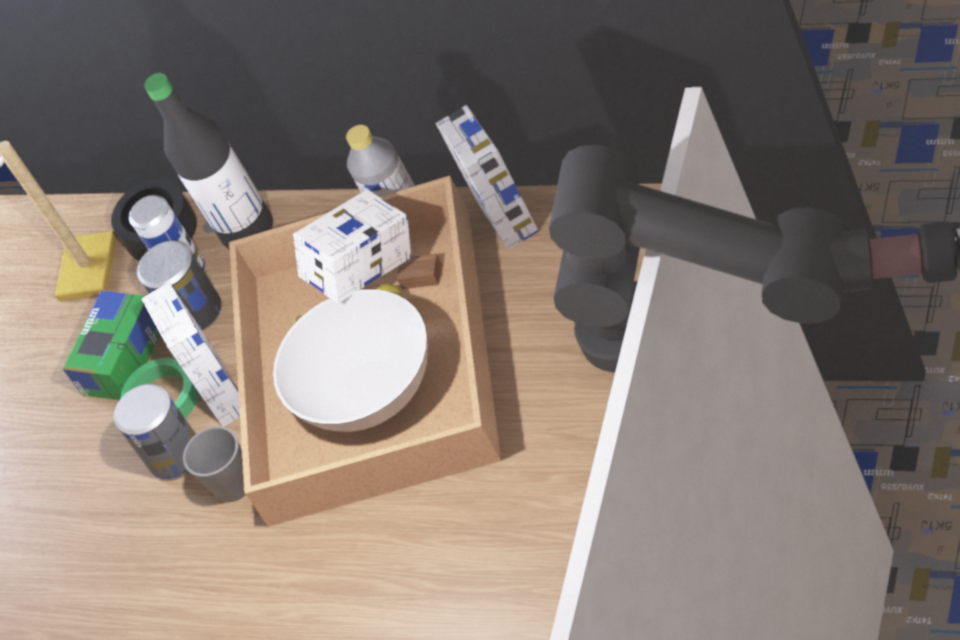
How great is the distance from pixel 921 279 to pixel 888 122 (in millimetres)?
332

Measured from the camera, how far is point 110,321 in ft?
12.909

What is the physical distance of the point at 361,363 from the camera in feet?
12.554

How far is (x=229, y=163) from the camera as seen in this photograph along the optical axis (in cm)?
391.4

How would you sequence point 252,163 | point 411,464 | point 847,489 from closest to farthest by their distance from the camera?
point 411,464
point 847,489
point 252,163

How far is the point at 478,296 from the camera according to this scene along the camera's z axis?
3830 mm

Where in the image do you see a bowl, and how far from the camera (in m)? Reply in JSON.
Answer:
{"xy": [352, 361], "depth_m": 3.830}

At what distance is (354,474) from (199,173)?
0.480m

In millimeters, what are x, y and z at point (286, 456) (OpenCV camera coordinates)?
(-239, 168, 3783)

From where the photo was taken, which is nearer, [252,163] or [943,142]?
[252,163]

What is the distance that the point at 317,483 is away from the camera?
144.65 inches

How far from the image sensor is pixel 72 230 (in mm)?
4143

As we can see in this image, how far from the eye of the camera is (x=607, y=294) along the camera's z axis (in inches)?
140.92

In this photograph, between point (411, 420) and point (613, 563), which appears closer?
point (613, 563)

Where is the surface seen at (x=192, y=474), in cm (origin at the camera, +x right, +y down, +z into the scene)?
(-34.9, 18.8, 372.6)

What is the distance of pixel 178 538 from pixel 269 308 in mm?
345

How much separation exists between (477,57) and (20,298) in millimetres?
711

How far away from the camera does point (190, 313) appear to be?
3922 mm
